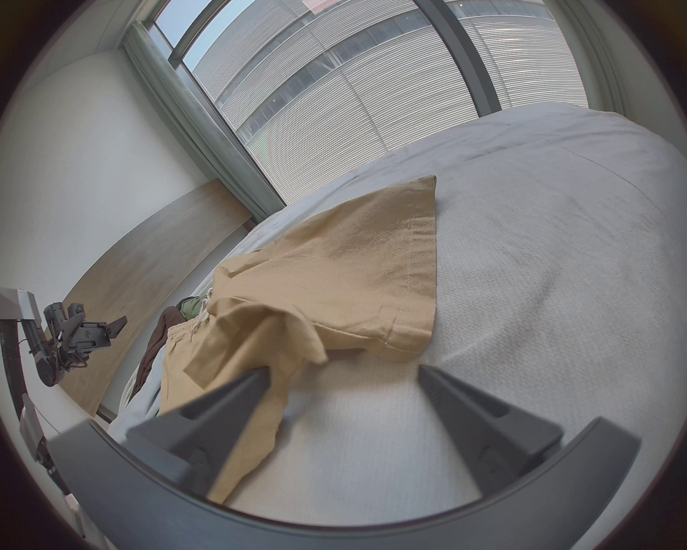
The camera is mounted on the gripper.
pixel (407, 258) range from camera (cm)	14.6
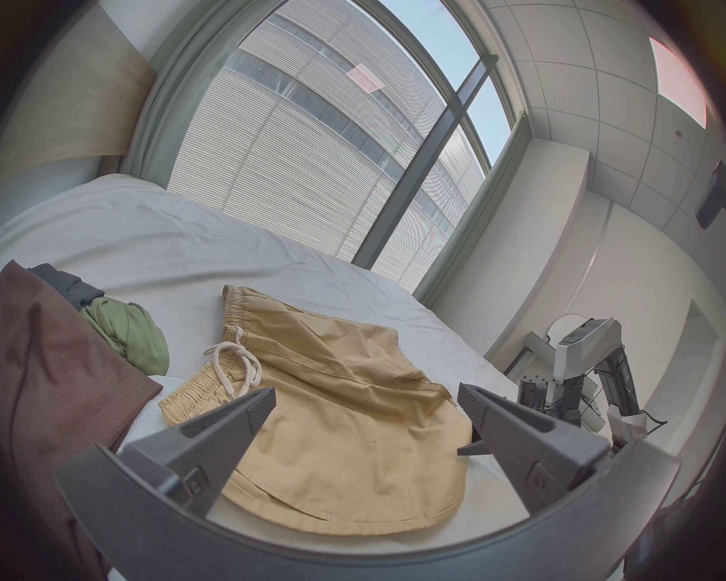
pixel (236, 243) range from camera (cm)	54.8
